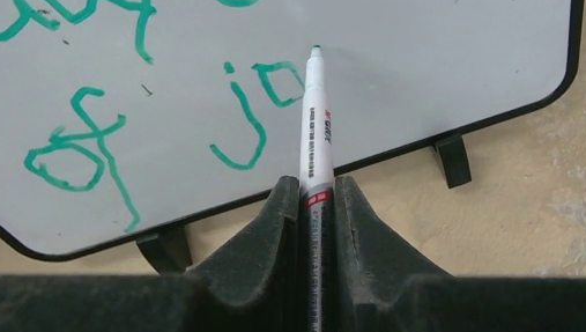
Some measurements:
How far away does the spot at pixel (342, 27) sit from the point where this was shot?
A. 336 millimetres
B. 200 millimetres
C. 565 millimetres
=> B.
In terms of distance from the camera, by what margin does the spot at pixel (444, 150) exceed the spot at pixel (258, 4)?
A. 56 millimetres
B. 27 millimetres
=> A.
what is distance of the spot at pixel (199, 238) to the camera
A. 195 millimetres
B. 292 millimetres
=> B.
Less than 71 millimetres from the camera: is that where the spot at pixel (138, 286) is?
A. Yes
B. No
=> A.
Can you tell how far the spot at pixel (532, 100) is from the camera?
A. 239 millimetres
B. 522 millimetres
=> A.
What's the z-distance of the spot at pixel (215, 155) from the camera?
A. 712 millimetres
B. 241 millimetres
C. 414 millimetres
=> B.
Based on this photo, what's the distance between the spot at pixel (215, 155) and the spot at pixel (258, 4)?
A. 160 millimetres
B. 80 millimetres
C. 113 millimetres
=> B.
